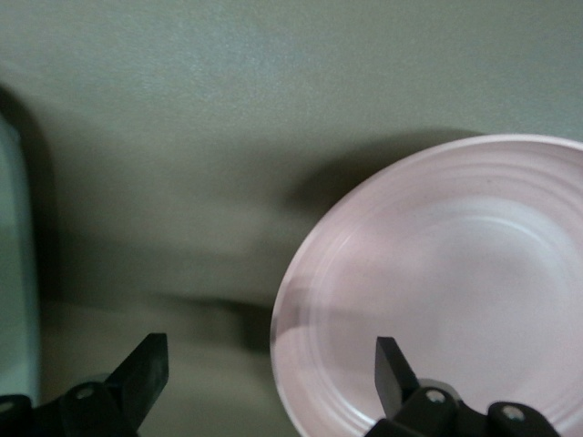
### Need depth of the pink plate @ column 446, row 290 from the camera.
7.2 inches.

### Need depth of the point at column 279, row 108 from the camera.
6.3 inches.

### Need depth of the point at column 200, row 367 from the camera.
7.8 inches.

